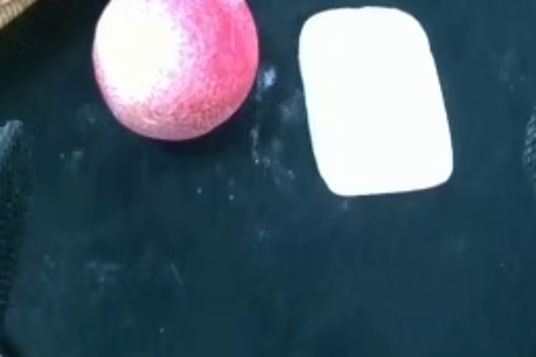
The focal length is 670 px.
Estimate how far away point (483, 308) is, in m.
0.303
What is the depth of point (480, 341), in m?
0.299
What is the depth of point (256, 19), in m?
0.326
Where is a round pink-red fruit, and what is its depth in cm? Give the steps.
Position in the image: (175, 36)
Edges: (94, 50), (256, 50)
Size in pixels = 256 - 94 = 162 px
Actual size ≈ 6.4 cm
Distance from the camera = focal length * actual size / size in pixels = 670 * 6.4 / 162 = 26.5 cm
